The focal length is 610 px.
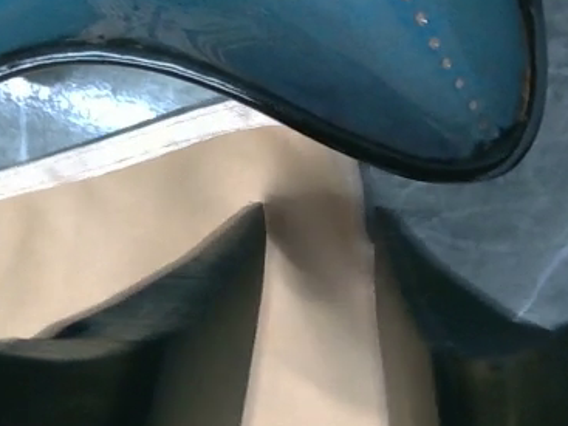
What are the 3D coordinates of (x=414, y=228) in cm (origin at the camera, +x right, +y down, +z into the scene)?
(3.3, 0.4, 15.4)

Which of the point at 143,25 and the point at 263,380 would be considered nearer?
the point at 143,25

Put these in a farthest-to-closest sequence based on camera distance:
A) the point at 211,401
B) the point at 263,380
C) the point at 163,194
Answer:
the point at 263,380 → the point at 163,194 → the point at 211,401

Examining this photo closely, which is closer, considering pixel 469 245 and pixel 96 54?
pixel 96 54

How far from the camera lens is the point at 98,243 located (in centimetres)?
17.4

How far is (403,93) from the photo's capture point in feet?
0.345

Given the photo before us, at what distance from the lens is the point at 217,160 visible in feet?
0.513

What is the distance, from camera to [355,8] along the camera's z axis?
0.110 meters

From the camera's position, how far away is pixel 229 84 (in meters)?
0.107

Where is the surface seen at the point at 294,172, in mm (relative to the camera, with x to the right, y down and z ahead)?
(3, -10, 153)

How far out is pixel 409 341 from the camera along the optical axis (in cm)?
7.3

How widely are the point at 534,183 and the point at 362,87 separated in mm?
61

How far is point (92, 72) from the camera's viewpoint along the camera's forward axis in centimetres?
15.2

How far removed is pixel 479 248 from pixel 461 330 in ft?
0.267

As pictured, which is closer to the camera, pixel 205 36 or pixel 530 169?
pixel 205 36

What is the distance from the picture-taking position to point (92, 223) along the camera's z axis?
17.2 cm

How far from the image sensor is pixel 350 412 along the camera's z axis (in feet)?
0.603

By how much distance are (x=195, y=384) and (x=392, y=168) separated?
0.049 m

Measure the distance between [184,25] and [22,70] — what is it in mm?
31

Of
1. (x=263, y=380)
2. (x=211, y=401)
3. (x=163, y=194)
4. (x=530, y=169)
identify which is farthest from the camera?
(x=263, y=380)

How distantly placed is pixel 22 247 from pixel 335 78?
0.377 feet

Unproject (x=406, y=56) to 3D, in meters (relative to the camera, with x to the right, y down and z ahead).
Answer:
(0.022, -0.028, 0.105)
